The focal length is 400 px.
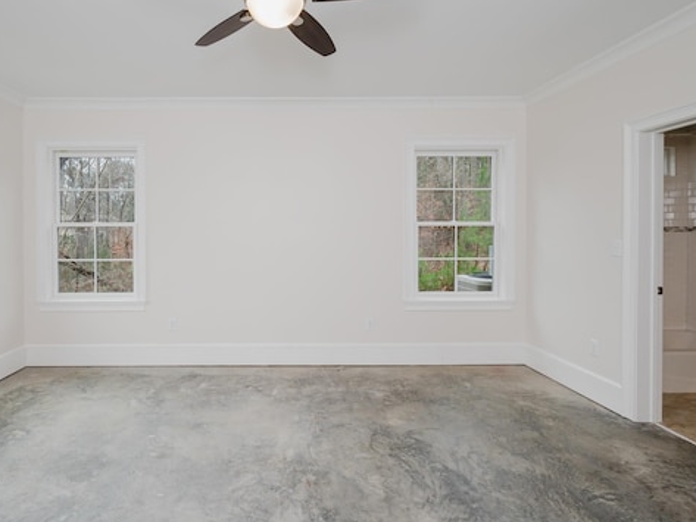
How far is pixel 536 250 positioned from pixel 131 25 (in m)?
3.86

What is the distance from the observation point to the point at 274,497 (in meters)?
2.01

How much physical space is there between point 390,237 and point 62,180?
3.38 m

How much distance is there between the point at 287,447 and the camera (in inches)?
97.8

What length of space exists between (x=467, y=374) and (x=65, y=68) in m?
4.36

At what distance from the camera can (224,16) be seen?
8.00 feet

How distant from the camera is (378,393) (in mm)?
3411

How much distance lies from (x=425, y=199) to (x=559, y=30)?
1.79 meters

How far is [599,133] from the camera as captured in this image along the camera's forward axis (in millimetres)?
3330

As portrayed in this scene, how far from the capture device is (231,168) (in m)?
3.90

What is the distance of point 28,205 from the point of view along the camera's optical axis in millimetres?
3673

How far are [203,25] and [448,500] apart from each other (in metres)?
3.09

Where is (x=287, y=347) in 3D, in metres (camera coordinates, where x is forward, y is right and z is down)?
(4.02, -0.63, 0.87)

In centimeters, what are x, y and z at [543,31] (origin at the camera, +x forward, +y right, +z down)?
(279, 129, -153)

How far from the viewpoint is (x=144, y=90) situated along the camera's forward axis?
3.51 meters

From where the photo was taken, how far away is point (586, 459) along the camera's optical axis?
8.25 feet

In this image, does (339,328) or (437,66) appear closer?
(437,66)

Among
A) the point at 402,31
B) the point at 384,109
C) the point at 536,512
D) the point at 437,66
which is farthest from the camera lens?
the point at 384,109

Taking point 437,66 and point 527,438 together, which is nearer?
point 527,438

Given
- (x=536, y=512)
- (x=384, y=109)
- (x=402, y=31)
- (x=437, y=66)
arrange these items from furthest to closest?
1. (x=384, y=109)
2. (x=437, y=66)
3. (x=402, y=31)
4. (x=536, y=512)

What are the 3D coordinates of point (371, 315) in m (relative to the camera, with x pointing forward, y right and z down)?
(4.11, 0.22, 0.55)

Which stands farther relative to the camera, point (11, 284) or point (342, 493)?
point (11, 284)

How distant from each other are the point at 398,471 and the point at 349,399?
1.00 meters
